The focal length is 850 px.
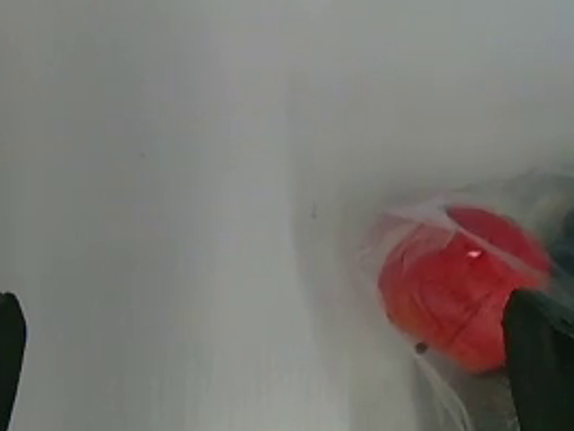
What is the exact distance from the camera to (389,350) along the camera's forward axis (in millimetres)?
400

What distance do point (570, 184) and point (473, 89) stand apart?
6.8 cm

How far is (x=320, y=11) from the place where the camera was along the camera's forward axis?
0.42 metres

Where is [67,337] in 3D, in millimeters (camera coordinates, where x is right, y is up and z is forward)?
(-99, -55, 379)

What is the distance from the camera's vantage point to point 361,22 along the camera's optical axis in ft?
1.38

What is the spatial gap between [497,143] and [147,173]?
0.565 feet

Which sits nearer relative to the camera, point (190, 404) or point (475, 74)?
point (190, 404)

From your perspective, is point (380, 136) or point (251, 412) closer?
point (251, 412)

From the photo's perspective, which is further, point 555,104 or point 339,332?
point 555,104

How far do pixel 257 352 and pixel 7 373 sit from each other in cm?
25.6

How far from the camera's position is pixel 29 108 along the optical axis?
0.39 metres

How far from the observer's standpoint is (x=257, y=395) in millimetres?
389

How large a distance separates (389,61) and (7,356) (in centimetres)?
31.2

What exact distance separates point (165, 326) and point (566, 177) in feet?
0.69

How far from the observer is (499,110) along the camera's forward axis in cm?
42.4

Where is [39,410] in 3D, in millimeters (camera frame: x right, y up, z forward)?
(-111, -87, 373)

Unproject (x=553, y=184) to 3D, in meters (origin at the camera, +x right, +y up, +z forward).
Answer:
(0.132, 0.016, 0.423)

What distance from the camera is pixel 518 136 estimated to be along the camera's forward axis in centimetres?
42.4

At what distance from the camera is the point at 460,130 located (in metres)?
0.42

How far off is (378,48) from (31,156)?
0.18 metres

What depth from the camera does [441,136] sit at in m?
0.42
